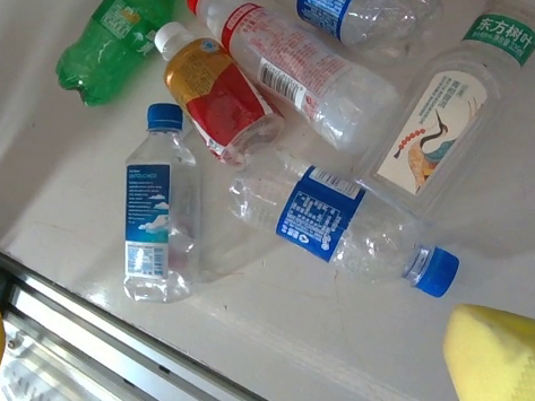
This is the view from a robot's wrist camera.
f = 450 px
If a tag for the gripper must sit beside it facing the green bottle at <101, 61>, should it go on the gripper's right or left side?
[1] left
[2] right

1

If the gripper must move toward the green bottle at <101, 61>, should it shift left or right in this view?
[1] left
[2] right

1

